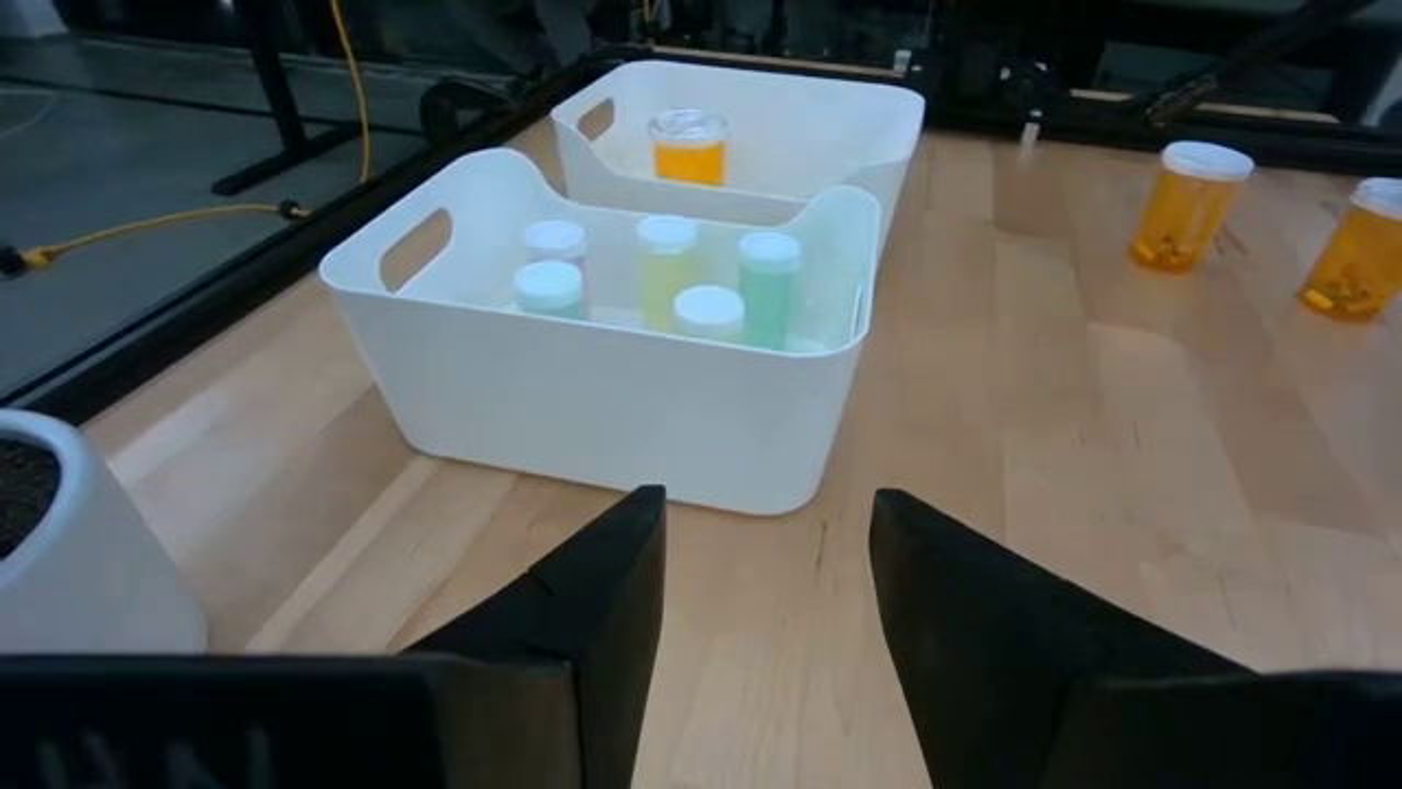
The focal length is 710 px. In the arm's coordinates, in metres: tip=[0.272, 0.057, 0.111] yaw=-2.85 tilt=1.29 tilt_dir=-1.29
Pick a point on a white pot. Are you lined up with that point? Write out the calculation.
White pot: pixel (95, 592)
Going straight down, the gripper lands: below the image
Offset right in the image ≈ -0.157 m
Offset up in the image ≈ 0.034 m
Image right, in the arm's axes = (cos(yaw), sin(yaw)) = (cos(-2.85), sin(-2.85)) = (-0.958, -0.287)
Image up, in the arm's axes = (-sin(yaw), cos(yaw)) = (0.287, -0.958)
Move = offset right * image right + offset up * image up = -0.157 * (-0.958, -0.287) + 0.034 * (0.287, -0.958) = (0.160, 0.012) m
Target = tip + move = (0.272, 0.057) + (0.160, 0.012) = (0.432, 0.069) m
Length of the move = sqrt(0.160^2 + 0.012^2) = 0.160 m
Lined up (within 0.02 m)? 0.160 >= 0.02, so no
